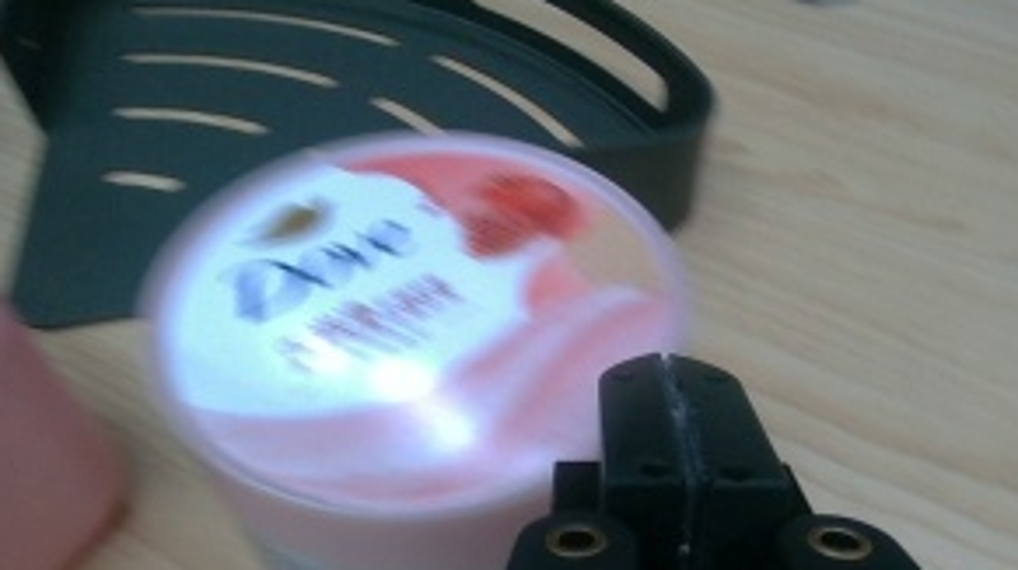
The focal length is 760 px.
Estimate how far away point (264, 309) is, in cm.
13.0
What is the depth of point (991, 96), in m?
0.34
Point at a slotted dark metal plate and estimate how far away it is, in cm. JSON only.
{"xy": [194, 71], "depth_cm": 30.5}
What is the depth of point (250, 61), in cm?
31.3
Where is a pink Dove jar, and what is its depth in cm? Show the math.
Location: (404, 291)
Edges: (249, 530), (532, 147)
Apparent size = √((532 - 249)² + (530 - 147)²) = 476 px
True size ≈ 9.1 cm
Distance from the camera = focal length · true size / apparent size = 760 · 9.1 / 476 = 14.5 cm
